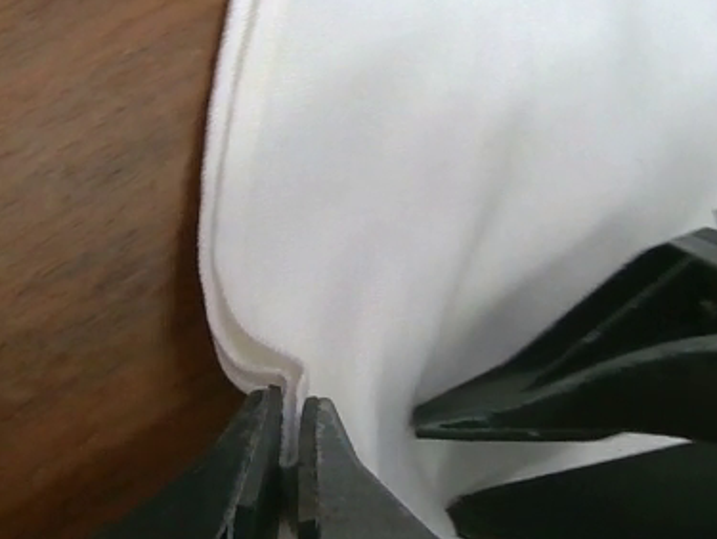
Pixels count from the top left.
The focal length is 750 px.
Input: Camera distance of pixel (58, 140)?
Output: Close to 162 millimeters.
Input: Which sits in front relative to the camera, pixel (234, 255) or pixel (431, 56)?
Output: It looks like pixel (234, 255) is nearer.
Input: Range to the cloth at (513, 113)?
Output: 230 millimeters from the camera.
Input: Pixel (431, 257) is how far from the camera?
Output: Somewhere near 209 millimeters.
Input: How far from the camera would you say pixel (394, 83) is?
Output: Looks like 209 millimeters.
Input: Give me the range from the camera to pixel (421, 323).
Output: It's 205 millimeters away.
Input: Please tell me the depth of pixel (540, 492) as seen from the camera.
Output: Pixel (540, 492) sits about 193 millimeters away.
